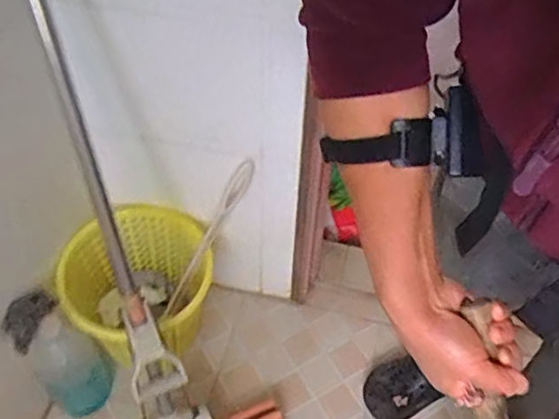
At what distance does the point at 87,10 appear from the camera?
0.840m

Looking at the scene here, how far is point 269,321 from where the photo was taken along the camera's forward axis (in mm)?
1259

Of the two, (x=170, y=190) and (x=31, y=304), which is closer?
(x=31, y=304)

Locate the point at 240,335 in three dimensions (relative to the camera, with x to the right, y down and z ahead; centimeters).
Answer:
(-8.1, 26.0, 124.1)

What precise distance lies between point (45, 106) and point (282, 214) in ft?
1.510

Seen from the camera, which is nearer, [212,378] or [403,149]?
[403,149]

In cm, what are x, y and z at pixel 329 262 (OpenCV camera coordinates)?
(11.0, 11.6, 130.5)

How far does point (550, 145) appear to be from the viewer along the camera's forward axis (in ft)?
0.757

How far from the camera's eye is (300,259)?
115.3 centimetres

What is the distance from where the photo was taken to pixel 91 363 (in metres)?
1.039

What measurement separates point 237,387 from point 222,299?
0.642 ft

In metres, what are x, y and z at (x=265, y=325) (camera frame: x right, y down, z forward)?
(-0.028, 0.243, 1.253)

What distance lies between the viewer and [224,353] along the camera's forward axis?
3.981ft

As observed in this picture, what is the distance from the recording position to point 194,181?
3.506 ft

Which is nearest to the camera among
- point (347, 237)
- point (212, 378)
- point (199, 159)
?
point (199, 159)

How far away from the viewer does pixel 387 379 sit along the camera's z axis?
1122 mm

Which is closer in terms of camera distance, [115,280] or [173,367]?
[173,367]

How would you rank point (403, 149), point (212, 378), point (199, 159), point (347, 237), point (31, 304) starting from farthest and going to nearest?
point (347, 237) → point (212, 378) → point (199, 159) → point (31, 304) → point (403, 149)

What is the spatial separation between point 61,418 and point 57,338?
0.624 ft

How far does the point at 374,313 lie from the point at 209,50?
2.182 ft

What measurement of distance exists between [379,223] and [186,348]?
861 millimetres

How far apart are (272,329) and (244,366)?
10.0cm

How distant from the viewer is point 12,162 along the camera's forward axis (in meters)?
0.961
